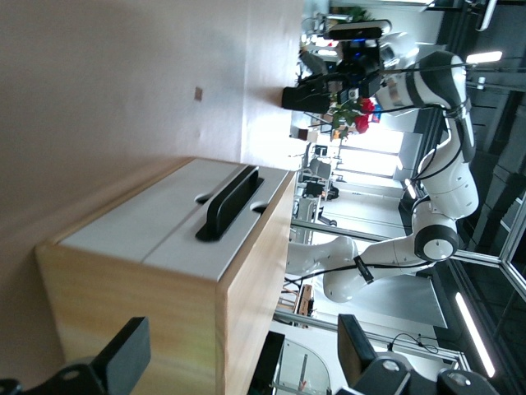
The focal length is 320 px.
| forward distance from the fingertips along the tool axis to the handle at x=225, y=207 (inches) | 8.3 |
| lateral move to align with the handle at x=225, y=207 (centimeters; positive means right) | -3.7 |
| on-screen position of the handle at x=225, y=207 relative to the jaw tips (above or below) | above |
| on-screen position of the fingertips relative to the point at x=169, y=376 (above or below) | above |
